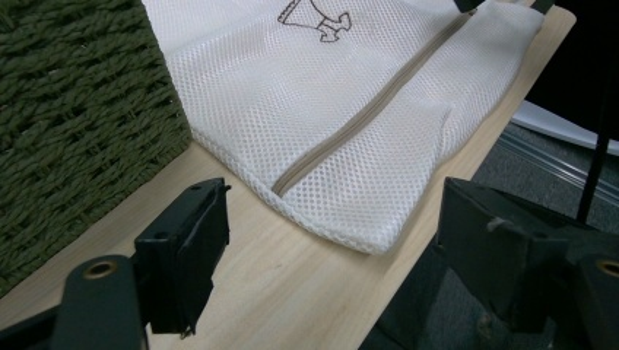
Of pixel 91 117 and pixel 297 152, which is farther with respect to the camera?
pixel 297 152

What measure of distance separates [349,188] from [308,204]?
32mm

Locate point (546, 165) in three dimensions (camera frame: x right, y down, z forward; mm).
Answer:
(822, -34, 1090)

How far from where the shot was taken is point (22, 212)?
0.151 m

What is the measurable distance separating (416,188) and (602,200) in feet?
3.897

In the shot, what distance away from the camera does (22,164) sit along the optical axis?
14.2 cm

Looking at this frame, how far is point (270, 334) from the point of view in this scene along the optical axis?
0.526 feet

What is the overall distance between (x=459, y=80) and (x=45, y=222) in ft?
1.079

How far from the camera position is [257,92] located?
0.260 meters

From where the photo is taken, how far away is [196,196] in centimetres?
8.7

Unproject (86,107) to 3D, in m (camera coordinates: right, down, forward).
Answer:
(-0.110, -0.034, 0.155)

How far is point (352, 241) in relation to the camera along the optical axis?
0.193 metres

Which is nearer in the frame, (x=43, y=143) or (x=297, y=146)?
(x=43, y=143)

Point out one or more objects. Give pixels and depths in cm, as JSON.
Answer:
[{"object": "basket", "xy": [75, 131], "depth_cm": 15.5}]

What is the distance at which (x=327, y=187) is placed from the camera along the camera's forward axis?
0.712 ft

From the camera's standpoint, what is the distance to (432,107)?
0.899 ft

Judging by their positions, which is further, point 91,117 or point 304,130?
point 304,130

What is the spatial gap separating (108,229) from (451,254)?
189mm
